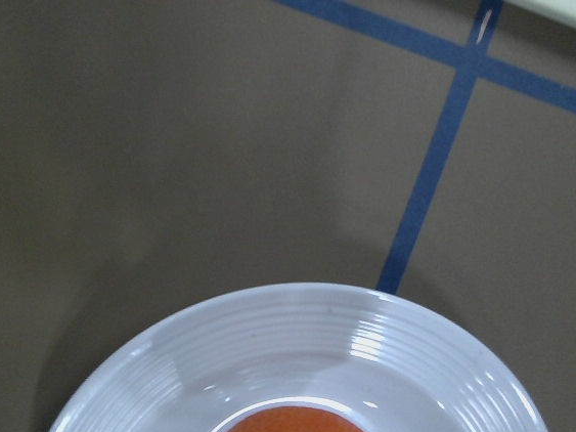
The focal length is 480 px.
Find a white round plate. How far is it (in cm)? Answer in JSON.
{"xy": [362, 353], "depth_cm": 18.9}
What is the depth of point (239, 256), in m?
0.210
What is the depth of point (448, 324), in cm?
18.3
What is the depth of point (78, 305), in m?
0.209
